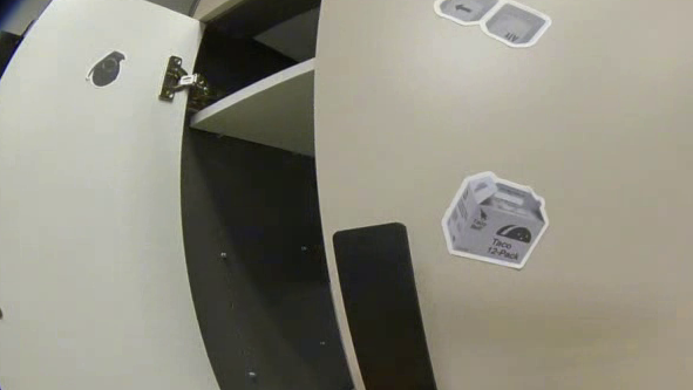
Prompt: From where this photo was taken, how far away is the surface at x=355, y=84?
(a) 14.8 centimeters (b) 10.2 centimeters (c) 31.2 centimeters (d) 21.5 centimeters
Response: d

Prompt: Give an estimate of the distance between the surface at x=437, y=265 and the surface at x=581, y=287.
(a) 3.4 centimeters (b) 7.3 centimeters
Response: b

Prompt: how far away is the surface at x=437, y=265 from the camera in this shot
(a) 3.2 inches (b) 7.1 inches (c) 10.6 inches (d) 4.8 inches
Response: b

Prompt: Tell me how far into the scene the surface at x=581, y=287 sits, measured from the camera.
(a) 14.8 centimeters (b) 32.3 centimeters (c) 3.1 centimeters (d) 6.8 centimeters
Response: a

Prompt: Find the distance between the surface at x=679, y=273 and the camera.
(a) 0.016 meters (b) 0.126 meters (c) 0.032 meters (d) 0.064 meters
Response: b

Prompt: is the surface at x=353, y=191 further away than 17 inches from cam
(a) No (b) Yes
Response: a

